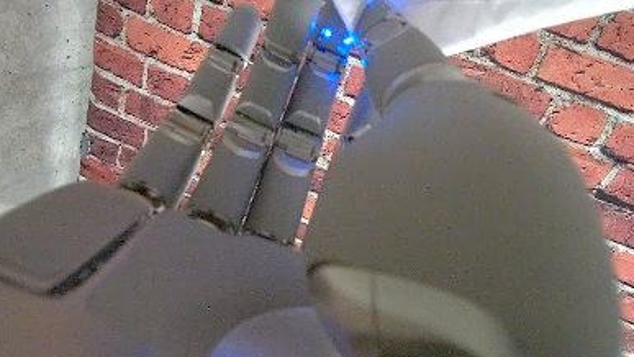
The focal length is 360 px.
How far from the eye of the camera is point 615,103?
2.046 ft

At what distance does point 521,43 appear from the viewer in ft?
1.987

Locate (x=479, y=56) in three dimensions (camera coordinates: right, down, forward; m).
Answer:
(0.273, -0.193, 0.622)

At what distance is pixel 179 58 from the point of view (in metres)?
0.695

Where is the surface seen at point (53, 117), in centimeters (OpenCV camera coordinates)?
(-59.9, -12.9, 78.3)

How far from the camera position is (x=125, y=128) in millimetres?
791

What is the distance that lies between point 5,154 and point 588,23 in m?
1.079

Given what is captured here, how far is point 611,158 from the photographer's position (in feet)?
2.162

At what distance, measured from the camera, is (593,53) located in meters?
0.599

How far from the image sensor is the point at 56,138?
2.677ft

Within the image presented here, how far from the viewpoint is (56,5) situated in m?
0.678

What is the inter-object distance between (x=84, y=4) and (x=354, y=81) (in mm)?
612

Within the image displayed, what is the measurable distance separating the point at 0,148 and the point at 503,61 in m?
0.947

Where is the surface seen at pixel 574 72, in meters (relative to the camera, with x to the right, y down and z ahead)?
(0.420, -0.162, 0.613)

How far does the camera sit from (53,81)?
0.743 metres

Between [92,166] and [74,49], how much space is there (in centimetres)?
25.4
